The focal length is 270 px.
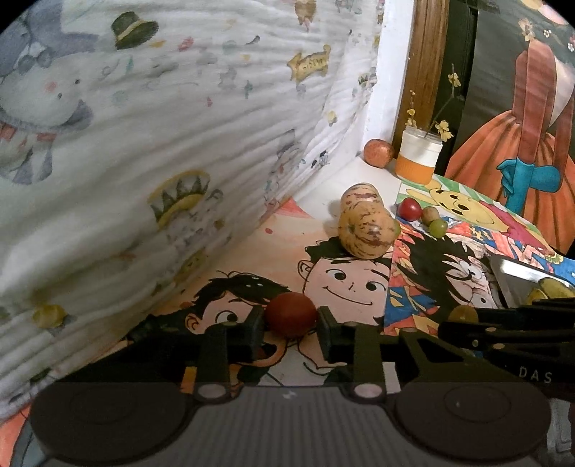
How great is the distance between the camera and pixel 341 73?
265 millimetres

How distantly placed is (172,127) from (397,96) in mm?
583

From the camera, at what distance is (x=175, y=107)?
0.091 metres

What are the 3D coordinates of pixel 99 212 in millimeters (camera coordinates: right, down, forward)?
(-69, -13, 78)

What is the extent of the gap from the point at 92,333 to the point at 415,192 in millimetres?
505

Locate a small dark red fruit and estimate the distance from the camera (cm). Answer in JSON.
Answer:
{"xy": [290, 313], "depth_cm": 15.4}

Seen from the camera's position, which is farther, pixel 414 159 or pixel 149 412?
pixel 414 159

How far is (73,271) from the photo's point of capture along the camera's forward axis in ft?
0.245

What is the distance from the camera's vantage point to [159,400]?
5.1 centimetres

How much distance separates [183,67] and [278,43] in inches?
2.94

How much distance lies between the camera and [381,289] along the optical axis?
21.7cm

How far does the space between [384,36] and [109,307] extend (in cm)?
67.5

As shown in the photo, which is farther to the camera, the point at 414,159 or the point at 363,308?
the point at 414,159

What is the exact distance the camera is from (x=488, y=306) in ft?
0.686

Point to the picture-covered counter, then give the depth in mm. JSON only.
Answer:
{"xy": [345, 287], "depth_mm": 214}

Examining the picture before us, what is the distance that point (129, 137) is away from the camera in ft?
0.256

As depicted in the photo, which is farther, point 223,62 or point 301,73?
point 301,73

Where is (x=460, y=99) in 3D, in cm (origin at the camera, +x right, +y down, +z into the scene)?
(50.9, -44.1, 57.9)

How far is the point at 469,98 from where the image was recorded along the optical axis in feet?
1.843
